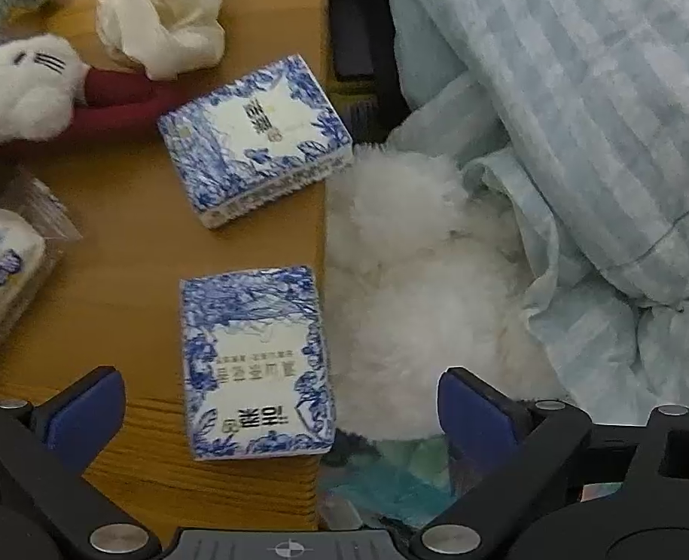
> Point to the striped pale-blue quilt, then give the depth in mm. If it isn't there, say "skip".
(630, 34), 190 mm
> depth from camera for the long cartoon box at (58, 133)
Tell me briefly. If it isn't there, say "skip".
skip
> For this image, is the spot at (106, 65) less than 160 mm away from the camera? (Y/N)
N
> How far does the camera sit from the spot at (47, 208)? Tell me briefly.
Depth: 203 mm.
